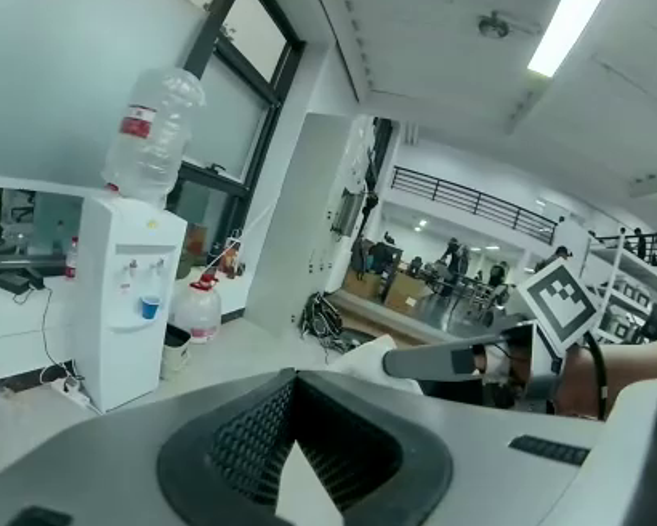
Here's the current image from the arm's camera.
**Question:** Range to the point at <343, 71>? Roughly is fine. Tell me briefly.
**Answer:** Looks like 2.2 m.

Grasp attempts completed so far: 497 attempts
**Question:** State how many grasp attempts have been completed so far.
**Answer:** 497 attempts

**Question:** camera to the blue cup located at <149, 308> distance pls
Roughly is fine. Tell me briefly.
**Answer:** 0.7 m, roughly.

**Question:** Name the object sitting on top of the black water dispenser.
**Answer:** The water dispenser is white, not black, and a large clear water bottle sits on top of it.

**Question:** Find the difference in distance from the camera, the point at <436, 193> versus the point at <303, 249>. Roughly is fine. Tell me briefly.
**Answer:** 5.9 m behind.

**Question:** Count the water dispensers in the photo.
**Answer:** There is one water dispenser.

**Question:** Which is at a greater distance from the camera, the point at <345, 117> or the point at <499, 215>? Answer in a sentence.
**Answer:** The point at <499, 215> is more distant.

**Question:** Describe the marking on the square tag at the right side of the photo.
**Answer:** a black-and-white blocky square pattern

